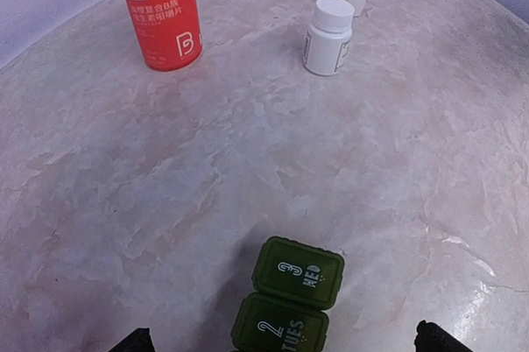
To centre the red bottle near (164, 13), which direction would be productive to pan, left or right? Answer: Left
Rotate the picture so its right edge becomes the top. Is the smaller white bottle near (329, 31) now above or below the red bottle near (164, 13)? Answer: Above
